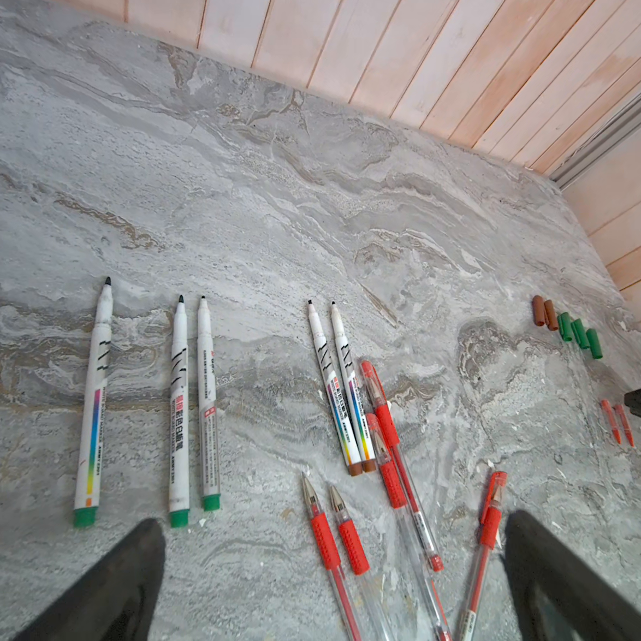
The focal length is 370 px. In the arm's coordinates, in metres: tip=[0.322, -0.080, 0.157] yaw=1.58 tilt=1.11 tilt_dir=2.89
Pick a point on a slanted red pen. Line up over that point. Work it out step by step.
Slanted red pen: pixel (490, 508)
Where the gripper would land: (217, 553)
Error right in the picture ≈ 0.212 m
Error up in the picture ≈ 0.032 m
Picture right, in the arm's axes = (cos(yaw), sin(yaw)) = (cos(1.58), sin(1.58)) = (-0.009, 1.000)
Picture up, in the arm's axes = (-sin(yaw), cos(yaw)) = (-1.000, -0.009)
Move = error right × picture right + error up × picture up = 0.212 × (-0.009, 1.000) + 0.032 × (-1.000, -0.009) = (-0.034, 0.212) m
Goal = tip + move = (0.322, -0.080) + (-0.034, 0.212) = (0.288, 0.132) m
Distance to move = √((-0.034)² + 0.212²) = 0.215 m
Lined up already (within 0.02 m)? 0.215 ≥ 0.02, so no
